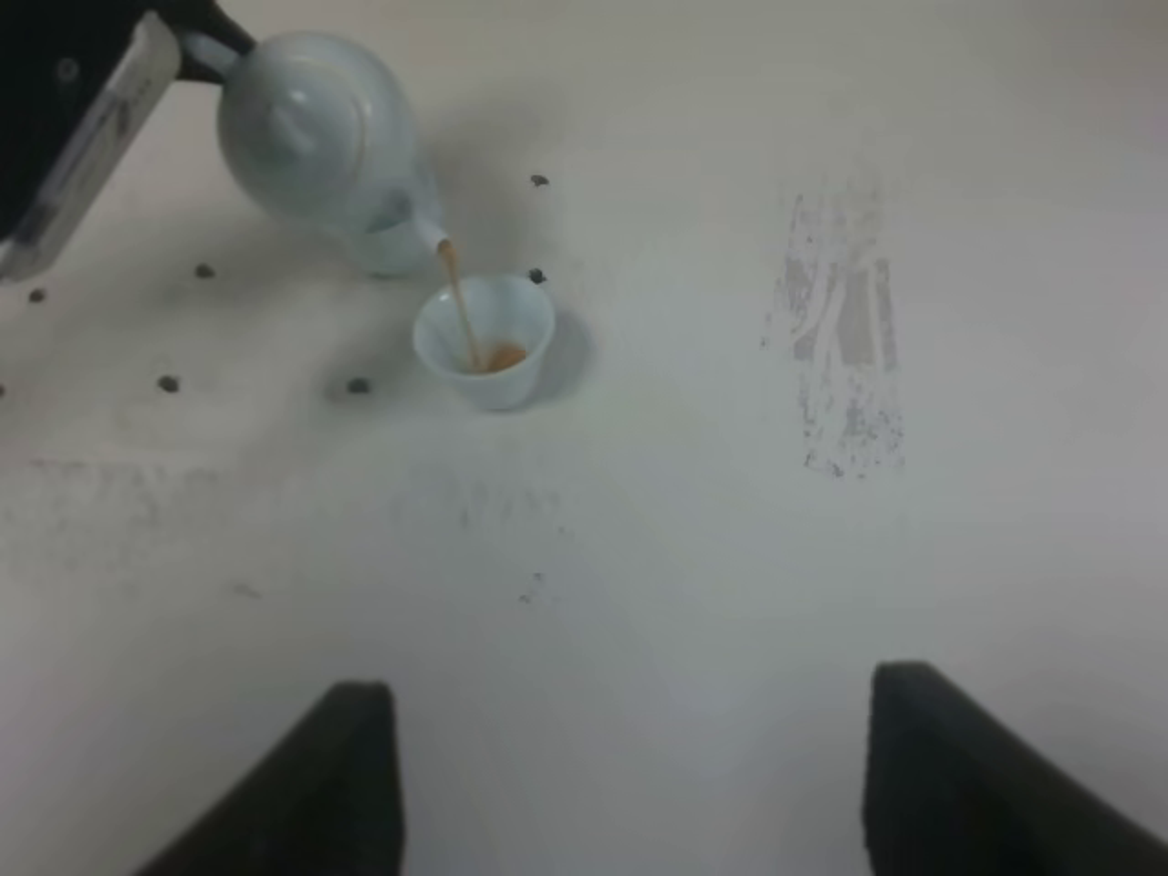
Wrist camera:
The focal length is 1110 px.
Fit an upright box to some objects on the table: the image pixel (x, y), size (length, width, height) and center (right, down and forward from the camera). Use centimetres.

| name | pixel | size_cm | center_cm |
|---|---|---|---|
| white cup | [500, 309] | [5.8, 4.6, 4.2] | [-3.9, -3.4, 46.9] |

